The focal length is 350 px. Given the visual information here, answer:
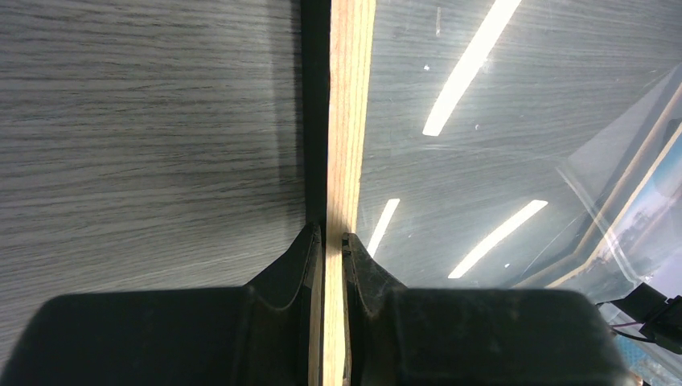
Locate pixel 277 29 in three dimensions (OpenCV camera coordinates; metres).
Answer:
(-0.020, -0.052, 0.109)

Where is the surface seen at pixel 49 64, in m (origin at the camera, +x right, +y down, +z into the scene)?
(-0.074, -0.033, 0.087)

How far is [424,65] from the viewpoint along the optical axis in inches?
5.75

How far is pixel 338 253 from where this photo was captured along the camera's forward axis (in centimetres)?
15.5

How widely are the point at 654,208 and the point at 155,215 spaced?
61.1cm

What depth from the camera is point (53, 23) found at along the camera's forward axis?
3.28 inches

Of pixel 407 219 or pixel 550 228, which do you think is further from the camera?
pixel 550 228

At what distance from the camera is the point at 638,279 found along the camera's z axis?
613 mm

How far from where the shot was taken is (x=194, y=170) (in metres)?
0.121

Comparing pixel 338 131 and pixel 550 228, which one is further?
pixel 550 228

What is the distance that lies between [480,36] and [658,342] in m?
0.652

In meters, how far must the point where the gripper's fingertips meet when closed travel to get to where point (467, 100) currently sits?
0.095

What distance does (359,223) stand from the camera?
183mm

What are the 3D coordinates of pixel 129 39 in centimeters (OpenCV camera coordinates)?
(-5.7, -4.2, 9.2)

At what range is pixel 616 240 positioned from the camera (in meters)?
0.465

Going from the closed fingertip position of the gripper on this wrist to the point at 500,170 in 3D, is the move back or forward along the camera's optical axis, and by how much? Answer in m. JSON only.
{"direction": "forward", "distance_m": 0.073}

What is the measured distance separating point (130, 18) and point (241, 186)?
0.210ft

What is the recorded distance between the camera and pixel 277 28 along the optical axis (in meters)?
0.109

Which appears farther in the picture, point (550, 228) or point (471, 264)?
point (550, 228)

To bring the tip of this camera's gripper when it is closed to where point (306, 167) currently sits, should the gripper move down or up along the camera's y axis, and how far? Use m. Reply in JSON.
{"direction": "up", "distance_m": 0.029}

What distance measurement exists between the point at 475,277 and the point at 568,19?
20.3 centimetres

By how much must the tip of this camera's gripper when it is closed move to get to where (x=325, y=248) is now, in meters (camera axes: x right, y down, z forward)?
(-0.003, 0.005, 0.000)

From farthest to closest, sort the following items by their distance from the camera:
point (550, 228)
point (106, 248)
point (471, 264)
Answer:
point (550, 228)
point (471, 264)
point (106, 248)

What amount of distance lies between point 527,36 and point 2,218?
0.217 meters

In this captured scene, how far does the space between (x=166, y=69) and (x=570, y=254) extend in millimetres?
446

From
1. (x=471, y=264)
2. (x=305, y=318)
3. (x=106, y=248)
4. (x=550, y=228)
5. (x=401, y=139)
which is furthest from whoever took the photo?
(x=550, y=228)

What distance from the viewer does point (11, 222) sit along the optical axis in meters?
0.102
